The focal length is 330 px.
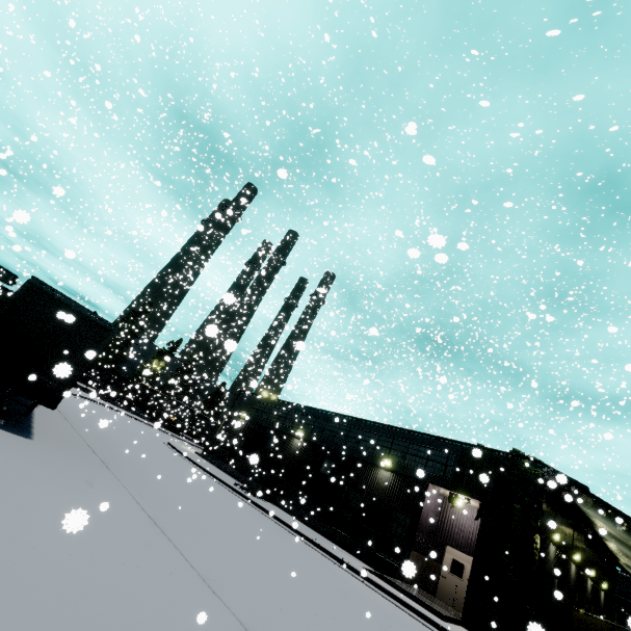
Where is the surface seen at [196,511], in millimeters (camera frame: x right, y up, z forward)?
(-4289, -7166, 12059)

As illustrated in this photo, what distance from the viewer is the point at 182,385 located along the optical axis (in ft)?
231

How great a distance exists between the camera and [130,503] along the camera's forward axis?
8.13 meters

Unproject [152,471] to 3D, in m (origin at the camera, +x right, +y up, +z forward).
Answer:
(-7.56, -7.28, 15.47)

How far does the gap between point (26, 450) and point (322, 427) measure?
69.6 feet

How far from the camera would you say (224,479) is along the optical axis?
2480 centimetres

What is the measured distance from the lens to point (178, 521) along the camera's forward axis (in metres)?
9.79

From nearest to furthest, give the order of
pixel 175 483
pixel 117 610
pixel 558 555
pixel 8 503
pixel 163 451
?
pixel 117 610, pixel 8 503, pixel 175 483, pixel 558 555, pixel 163 451

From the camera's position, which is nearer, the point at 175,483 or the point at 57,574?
the point at 57,574

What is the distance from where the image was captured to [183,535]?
8.73 m

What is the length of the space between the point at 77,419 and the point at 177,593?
19091 mm

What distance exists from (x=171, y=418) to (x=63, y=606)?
57691 mm

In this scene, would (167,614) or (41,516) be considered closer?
(167,614)

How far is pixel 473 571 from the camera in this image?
15239 millimetres

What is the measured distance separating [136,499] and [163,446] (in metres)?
24.1

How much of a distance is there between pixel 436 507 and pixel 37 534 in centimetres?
1994

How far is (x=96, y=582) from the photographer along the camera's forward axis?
4.25 m

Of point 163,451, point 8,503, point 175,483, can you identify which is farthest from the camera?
point 163,451

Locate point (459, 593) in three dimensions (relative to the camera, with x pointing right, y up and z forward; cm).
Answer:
(740, -1425, 1675)

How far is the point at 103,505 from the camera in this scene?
4.89 m

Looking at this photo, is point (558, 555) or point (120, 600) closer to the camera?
point (120, 600)

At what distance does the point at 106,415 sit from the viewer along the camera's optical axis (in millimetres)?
31556

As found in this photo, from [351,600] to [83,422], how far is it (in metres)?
17.7
